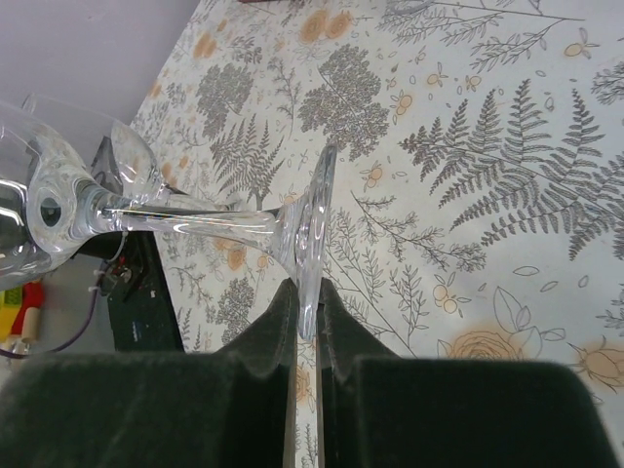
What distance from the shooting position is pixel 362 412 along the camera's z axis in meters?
0.032

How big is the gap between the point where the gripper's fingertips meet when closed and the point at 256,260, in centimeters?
22.1

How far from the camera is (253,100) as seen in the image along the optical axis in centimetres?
44.6

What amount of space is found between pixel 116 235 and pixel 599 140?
1.893 feet

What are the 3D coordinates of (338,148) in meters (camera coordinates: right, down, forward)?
(0.023, -0.077, 0.328)

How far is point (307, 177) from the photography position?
0.346 m

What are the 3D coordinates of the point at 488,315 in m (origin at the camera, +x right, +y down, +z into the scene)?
(0.098, 0.043, 0.212)

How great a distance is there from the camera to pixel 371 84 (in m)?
0.322

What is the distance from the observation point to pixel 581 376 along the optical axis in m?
0.177

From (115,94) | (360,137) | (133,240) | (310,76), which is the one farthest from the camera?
(115,94)

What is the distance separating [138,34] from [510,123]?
69.7 cm

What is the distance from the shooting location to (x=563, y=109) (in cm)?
21.4

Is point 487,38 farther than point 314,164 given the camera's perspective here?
No

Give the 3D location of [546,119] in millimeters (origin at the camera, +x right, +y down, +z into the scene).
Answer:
(135, -69, 219)

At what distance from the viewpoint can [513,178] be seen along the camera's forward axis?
222 millimetres

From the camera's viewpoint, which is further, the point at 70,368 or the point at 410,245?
the point at 410,245

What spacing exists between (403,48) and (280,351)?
30.1cm

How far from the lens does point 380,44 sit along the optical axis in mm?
328

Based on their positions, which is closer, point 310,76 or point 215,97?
point 310,76

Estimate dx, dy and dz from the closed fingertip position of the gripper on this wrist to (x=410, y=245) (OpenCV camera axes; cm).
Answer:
(6.7, -1.4, 10.7)

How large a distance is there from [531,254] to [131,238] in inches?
20.96

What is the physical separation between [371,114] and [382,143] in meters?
0.033

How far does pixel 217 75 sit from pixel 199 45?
126mm

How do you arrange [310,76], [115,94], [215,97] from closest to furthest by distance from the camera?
[310,76], [215,97], [115,94]

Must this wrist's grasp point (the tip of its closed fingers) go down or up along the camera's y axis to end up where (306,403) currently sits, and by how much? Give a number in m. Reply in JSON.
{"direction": "down", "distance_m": 0.102}

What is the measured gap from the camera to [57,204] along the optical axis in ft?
0.430

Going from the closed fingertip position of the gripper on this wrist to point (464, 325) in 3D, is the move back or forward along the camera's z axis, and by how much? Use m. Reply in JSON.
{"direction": "forward", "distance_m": 0.070}
